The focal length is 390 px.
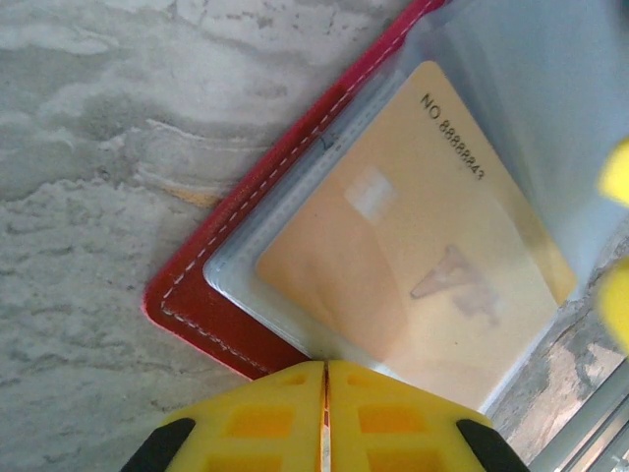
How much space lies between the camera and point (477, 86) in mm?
100

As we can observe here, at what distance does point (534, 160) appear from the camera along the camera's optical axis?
12.1 centimetres

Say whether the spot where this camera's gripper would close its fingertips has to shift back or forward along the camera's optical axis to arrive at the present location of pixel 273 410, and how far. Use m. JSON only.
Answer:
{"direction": "back", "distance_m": 0.023}

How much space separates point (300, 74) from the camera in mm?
77

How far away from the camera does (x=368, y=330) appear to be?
0.09 metres

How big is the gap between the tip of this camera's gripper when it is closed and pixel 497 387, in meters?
0.06

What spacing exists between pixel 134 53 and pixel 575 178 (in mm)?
145

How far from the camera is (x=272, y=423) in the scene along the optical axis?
70 millimetres

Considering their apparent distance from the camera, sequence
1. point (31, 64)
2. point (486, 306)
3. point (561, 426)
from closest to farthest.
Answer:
point (31, 64) < point (486, 306) < point (561, 426)

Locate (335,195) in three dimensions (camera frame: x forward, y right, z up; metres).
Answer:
(0.076, 0.003, 0.008)

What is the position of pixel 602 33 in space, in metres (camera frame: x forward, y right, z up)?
(0.127, 0.094, 0.067)

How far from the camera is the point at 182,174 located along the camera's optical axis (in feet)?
0.23

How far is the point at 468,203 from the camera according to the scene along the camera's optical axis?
90 millimetres

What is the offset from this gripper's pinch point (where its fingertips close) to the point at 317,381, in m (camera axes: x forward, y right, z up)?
(-0.016, -0.002, 0.006)

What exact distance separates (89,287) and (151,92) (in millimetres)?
35

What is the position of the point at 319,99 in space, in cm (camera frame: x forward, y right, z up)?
(8.0, 0.0, 2.8)

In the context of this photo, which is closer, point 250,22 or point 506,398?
point 250,22

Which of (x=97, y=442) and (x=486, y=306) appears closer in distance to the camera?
(x=97, y=442)

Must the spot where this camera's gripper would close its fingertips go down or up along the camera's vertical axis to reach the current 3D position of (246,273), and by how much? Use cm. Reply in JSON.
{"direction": "up", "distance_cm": 2.8}

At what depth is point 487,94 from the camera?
103 millimetres

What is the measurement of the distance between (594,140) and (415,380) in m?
0.11

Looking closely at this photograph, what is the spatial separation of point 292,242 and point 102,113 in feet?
0.13

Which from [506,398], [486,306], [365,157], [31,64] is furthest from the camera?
[506,398]

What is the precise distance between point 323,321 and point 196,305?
0.087ft

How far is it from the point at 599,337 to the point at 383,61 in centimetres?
19.9

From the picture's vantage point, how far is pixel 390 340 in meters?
0.09
